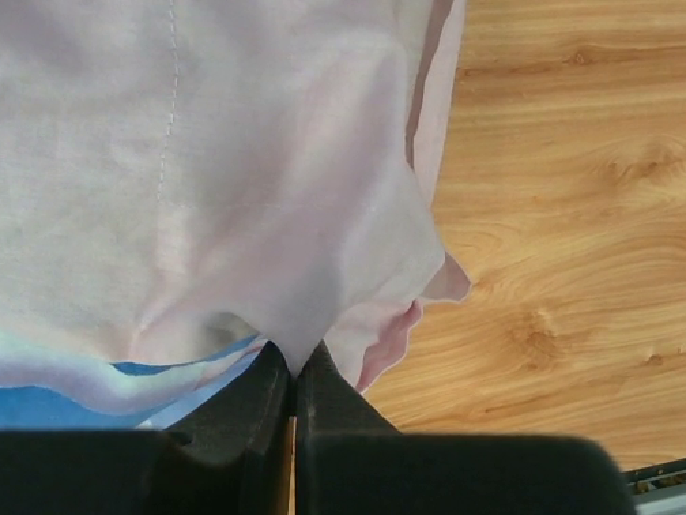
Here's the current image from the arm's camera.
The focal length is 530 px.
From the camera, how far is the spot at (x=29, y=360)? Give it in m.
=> 0.138 m
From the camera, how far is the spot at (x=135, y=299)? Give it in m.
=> 0.134 m
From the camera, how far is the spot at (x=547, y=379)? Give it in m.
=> 0.305 m
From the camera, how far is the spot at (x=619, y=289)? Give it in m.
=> 0.294 m
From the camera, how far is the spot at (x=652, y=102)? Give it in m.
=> 0.259 m
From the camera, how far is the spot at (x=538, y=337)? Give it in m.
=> 0.293 m
